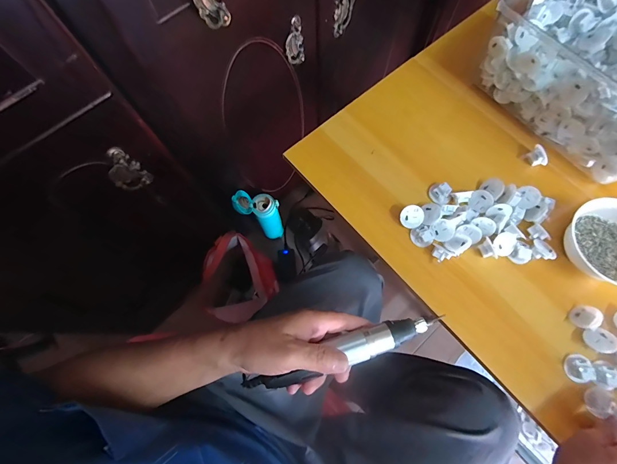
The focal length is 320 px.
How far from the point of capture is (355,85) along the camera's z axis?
0.730 meters

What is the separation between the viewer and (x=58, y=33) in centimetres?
26.7

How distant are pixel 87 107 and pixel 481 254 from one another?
520 mm

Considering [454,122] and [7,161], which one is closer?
[7,161]

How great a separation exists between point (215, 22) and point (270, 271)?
2.161 ft

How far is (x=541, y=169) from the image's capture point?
0.488 metres

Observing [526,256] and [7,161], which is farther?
[526,256]

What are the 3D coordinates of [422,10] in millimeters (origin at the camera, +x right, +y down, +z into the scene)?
(246, -477, 685)

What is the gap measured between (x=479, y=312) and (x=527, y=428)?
1.181 ft

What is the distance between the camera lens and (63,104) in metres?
0.328

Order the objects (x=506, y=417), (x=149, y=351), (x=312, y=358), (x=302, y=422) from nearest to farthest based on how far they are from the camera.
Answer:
1. (x=312, y=358)
2. (x=149, y=351)
3. (x=506, y=417)
4. (x=302, y=422)

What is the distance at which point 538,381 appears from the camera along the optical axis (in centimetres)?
39.8

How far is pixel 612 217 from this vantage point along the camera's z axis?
0.439 m

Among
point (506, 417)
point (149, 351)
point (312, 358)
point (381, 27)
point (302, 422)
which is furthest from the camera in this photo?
point (381, 27)

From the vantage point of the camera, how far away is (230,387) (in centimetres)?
44.6

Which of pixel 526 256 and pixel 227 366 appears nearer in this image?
pixel 227 366

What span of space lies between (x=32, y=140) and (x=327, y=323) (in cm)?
35.9

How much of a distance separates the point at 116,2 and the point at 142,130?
6.72 inches

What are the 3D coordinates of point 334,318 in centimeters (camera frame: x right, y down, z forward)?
(2.8, 9.3, 34.3)

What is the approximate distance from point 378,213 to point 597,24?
1.240 ft

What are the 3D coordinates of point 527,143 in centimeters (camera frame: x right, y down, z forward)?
(34.3, -13.9, 49.9)

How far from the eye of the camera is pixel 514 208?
1.479ft

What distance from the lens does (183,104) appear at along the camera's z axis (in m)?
0.509
